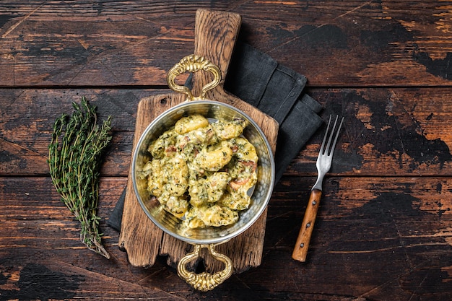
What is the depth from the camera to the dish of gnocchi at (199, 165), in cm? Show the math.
Opposite edges: (140, 171), (258, 171)
True span across the view: about 14.6 cm
Span in pixels = 258 - 140 = 118 px
Focal length: about 580 px
Depth = focal length * true span / span in pixels = 580 * 14.6 / 118 = 71.8 cm
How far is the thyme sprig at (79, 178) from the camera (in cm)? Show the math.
Opposite edges: (85, 97), (83, 243)
True span across the view: about 20.3 cm
Span in pixels = sqrt((85 - 83)^2 + (243 - 97)^2) = 146 px
Depth = focal length * true span / span in pixels = 580 * 20.3 / 146 = 80.6 cm
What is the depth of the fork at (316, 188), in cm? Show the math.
Opposite edges: (337, 115), (297, 260)
True span across the view: about 21.2 cm
Span in pixels = sqrt((337 - 297)^2 + (260 - 115)^2) = 150 px
Depth = focal length * true span / span in pixels = 580 * 21.2 / 150 = 82.0 cm
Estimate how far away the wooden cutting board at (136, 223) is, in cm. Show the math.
Opposite edges: (207, 9), (175, 265)
True span across the view: about 34.4 cm
Span in pixels = sqrt((207 - 175)^2 + (265 - 9)^2) = 258 px
Depth = focal length * true span / span in pixels = 580 * 34.4 / 258 = 77.3 cm
